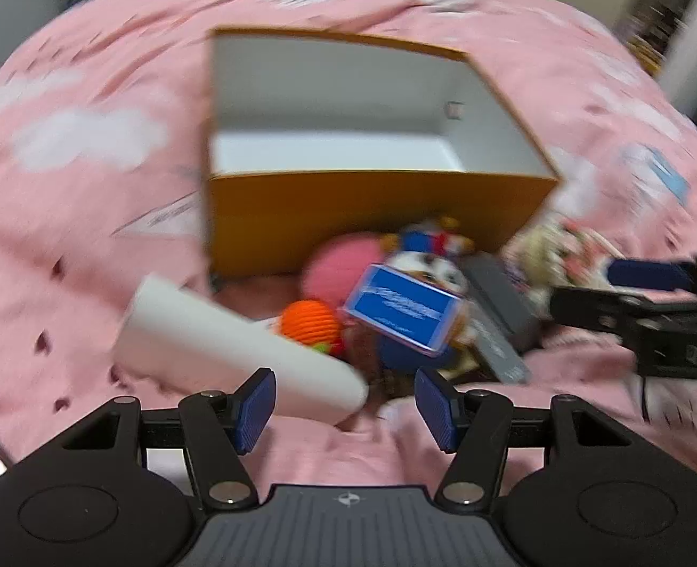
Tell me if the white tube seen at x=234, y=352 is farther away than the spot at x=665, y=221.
no
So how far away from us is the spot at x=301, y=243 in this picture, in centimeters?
about 28.8 cm
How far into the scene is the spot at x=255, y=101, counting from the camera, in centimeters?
about 39.4 cm
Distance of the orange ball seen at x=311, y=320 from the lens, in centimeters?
about 26.8 cm
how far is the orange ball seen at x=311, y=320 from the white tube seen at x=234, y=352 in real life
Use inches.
about 2.7 in
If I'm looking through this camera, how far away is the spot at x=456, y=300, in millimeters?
about 225 mm
